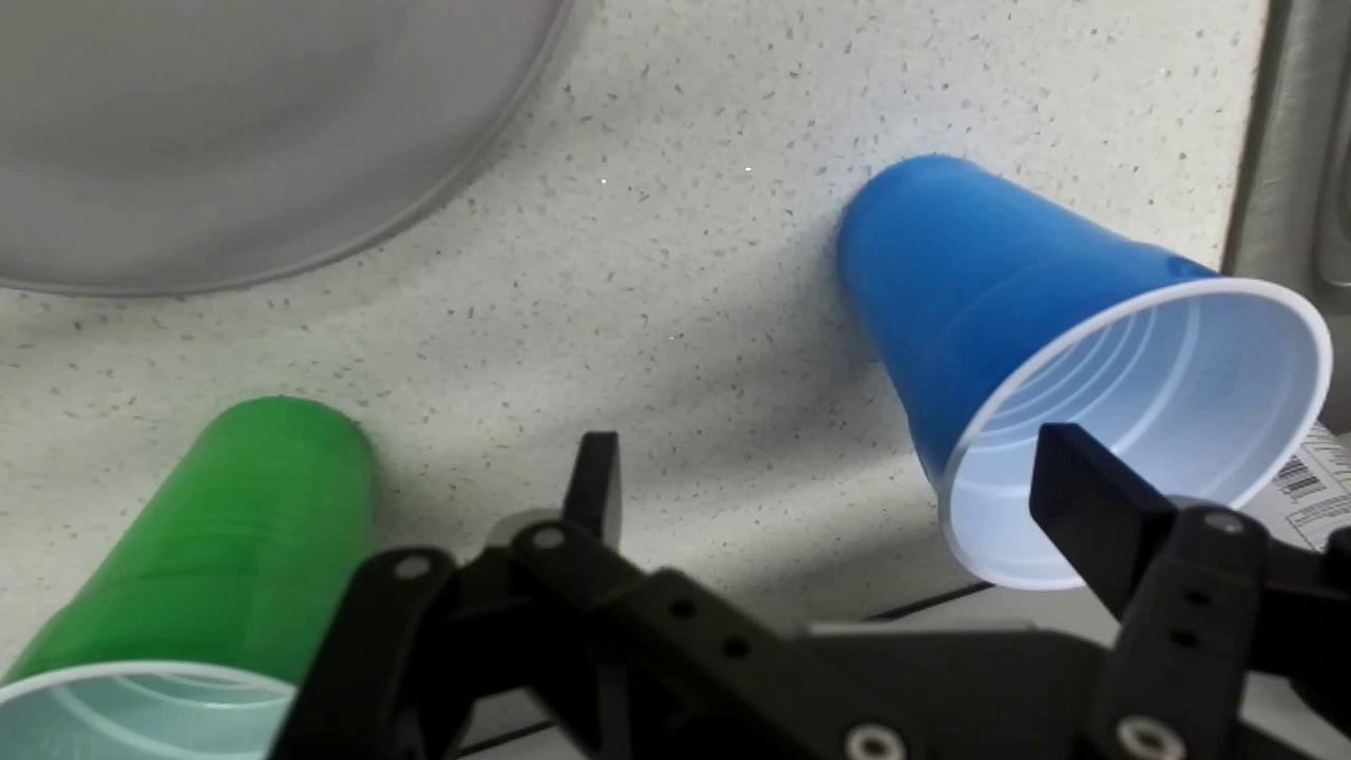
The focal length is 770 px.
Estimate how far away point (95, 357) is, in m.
0.244
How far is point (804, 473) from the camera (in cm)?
32.9
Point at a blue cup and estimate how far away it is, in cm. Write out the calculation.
Location: (961, 285)
Edge pixels: (977, 576), (1113, 233)
Span in pixels = sqrt((1113 - 977)^2 + (576 - 233)^2) = 369 px
Real span ≈ 8.7 cm
Depth = focal length * real span / span in pixels = 770 * 8.7 / 369 = 18.2 cm
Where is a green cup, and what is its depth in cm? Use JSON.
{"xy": [254, 527], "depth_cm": 20.8}
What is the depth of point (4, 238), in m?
0.211
